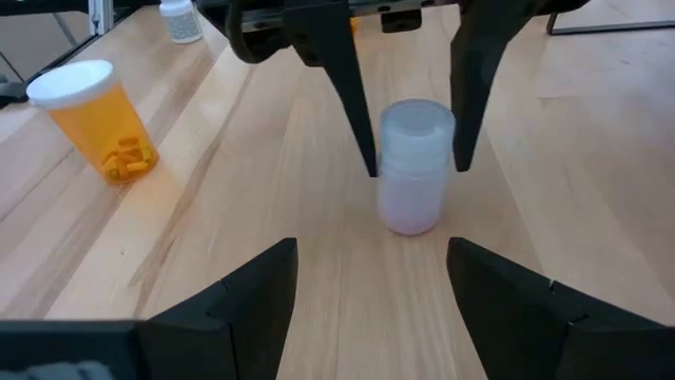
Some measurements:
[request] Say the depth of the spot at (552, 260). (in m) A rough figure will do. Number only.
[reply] 0.16
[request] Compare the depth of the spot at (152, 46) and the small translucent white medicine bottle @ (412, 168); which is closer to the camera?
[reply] small translucent white medicine bottle @ (412, 168)
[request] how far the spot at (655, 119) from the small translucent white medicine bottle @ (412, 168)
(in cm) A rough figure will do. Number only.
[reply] 20
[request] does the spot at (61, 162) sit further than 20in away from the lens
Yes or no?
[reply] No.
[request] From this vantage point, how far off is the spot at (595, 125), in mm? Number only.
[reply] 229
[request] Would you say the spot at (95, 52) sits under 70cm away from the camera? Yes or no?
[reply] Yes.
